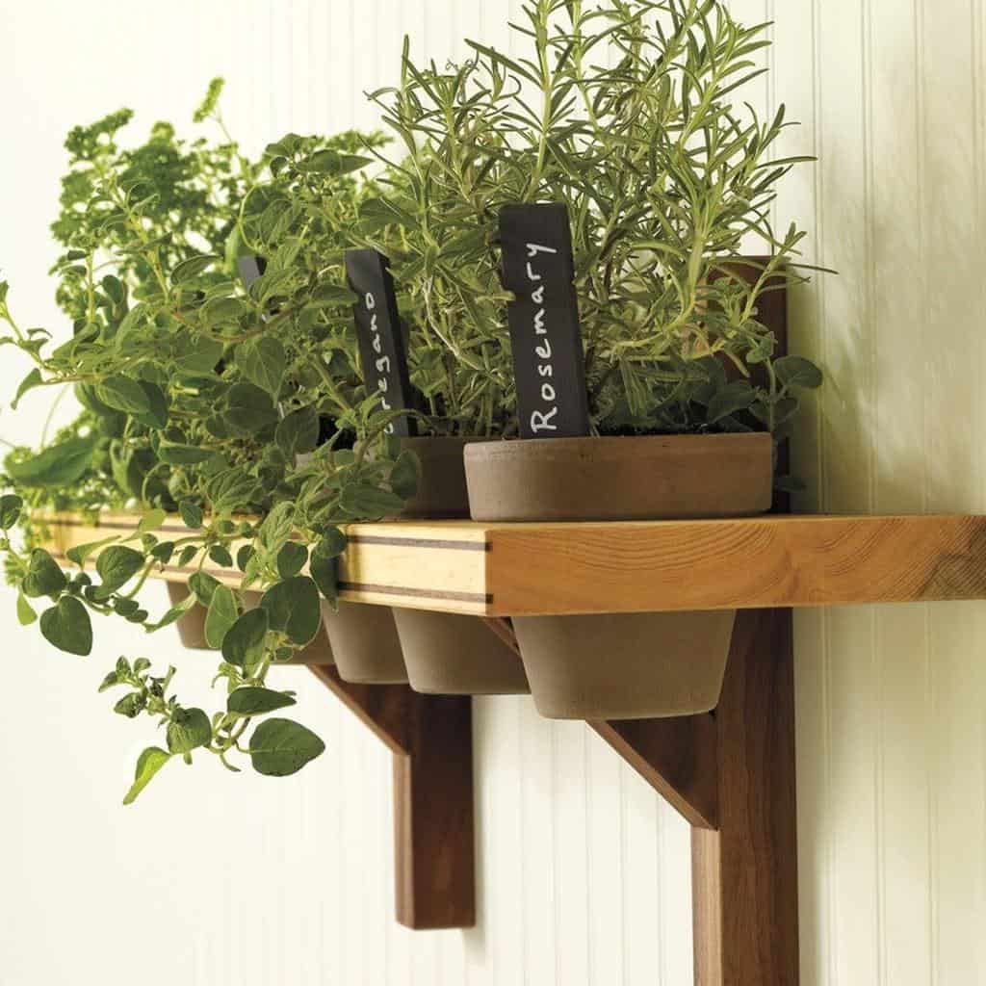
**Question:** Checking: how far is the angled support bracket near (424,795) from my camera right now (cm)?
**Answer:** ~177.7 centimeters

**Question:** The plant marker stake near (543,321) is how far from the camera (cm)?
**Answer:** ~116.2 centimeters

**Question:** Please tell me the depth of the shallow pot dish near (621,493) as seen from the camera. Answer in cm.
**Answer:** ~115.8 centimeters

